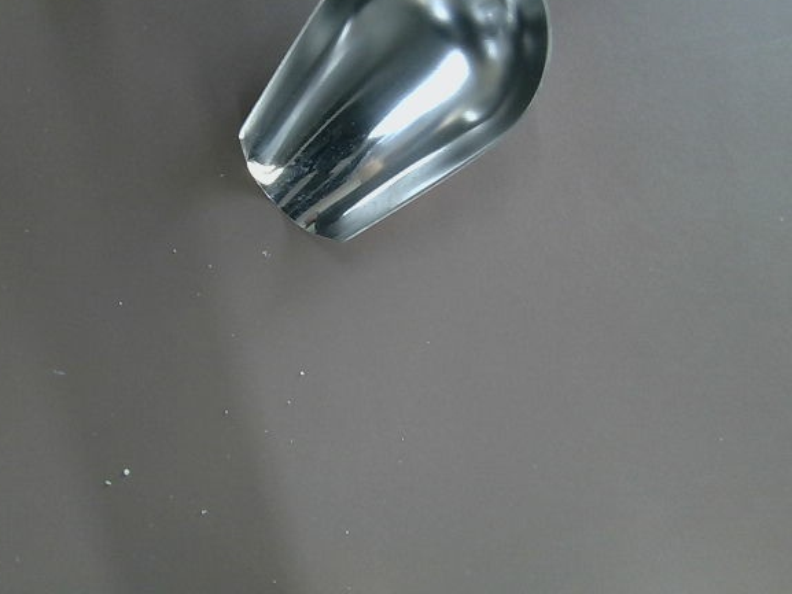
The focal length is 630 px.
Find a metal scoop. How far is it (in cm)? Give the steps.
Pixel: (401, 80)
Edge pixels: (318, 5), (508, 128)
Span in the image = √((508 − 318)² + (128 − 5)²) = 226 px
True span ≈ 9.6 cm
Depth = focal length × true span ÷ span in the image = 630 × 9.6 ÷ 226 = 26.8 cm
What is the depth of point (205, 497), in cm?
32.2
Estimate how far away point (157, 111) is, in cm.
30.2
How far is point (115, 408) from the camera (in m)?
0.316
